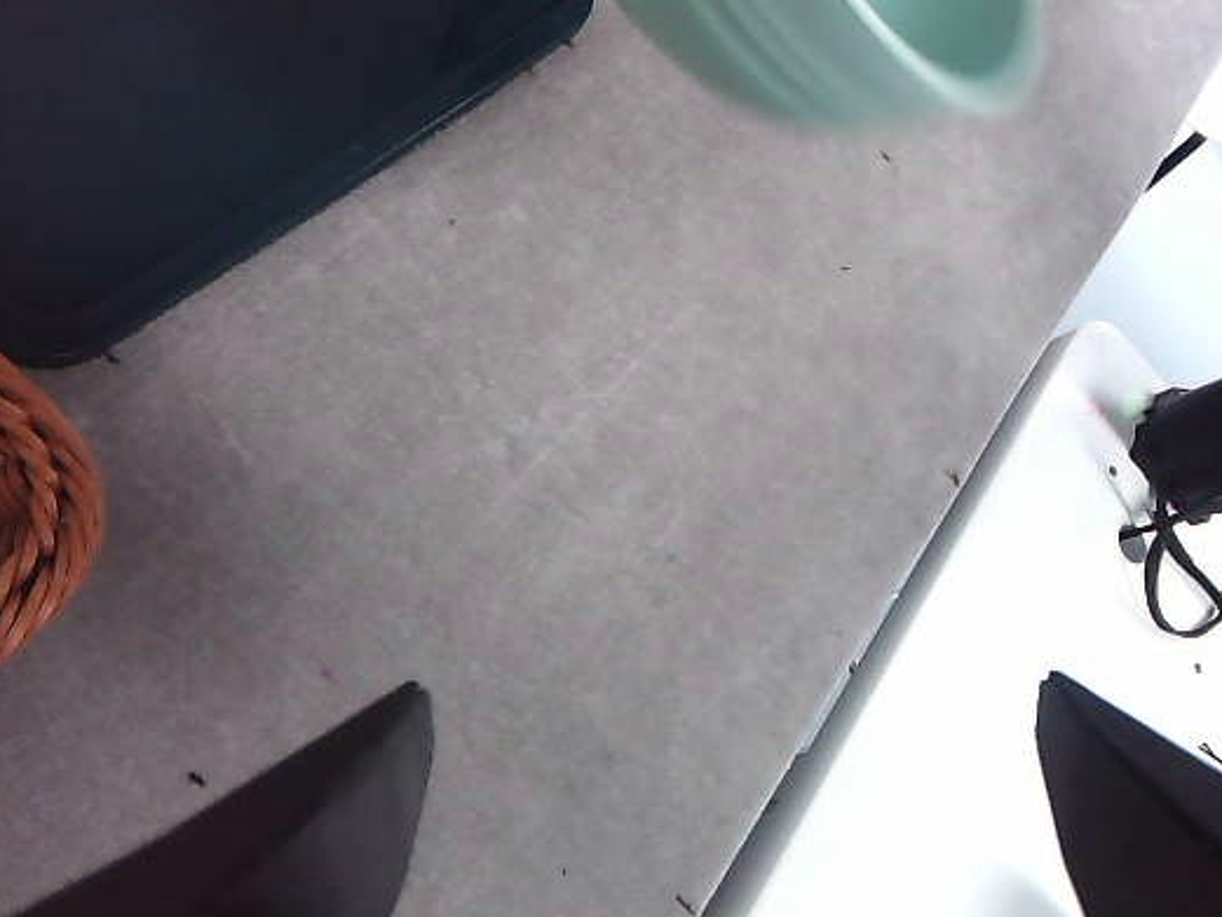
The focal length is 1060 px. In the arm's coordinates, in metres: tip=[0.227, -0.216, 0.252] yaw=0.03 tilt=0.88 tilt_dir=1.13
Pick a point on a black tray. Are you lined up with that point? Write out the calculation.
Black tray: at (202, 97)
Spot straight below the gripper: (366, 828)
Error right in the image: about -0.081 m
Error up in the image: about 0.216 m
Image right, in the arm's axes = (cos(yaw), sin(yaw)) = (cos(0.03), sin(0.03)) = (1.000, 0.030)
Image up, in the arm's axes = (-sin(yaw), cos(yaw)) = (-0.030, 1.000)
Move = error right * image right + error up * image up = -0.081 * (1.000, 0.030) + 0.216 * (-0.030, 1.000) = (-0.087, 0.214) m
Goal = tip + move = (0.227, -0.216) + (-0.087, 0.214) = (0.140, -0.002) m
Length of the move = sqrt((-0.087)^2 + 0.214^2) = 0.231 m
Lined up (within 0.02 m)? 0.231 >= 0.02, so no
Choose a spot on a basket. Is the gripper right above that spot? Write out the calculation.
Basket: at (15, 507)
Spot straight below the gripper: (366, 828)
Error right in the image: about -0.096 m
Error up in the image: about 0.063 m
Image right, in the arm's axes = (cos(yaw), sin(yaw)) = (cos(0.03), sin(0.03)) = (1.000, 0.030)
Image up, in the arm's axes = (-sin(yaw), cos(yaw)) = (-0.030, 1.000)
Move = error right * image right + error up * image up = -0.096 * (1.000, 0.030) + 0.063 * (-0.030, 1.000) = (-0.098, 0.060) m
Goal = tip + move = (0.227, -0.216) + (-0.098, 0.060) = (0.129, -0.156) m
Length of the move = sqrt((-0.098)^2 + 0.060^2) = 0.115 m
Lined up (within 0.02 m)? 0.115 >= 0.02, so no
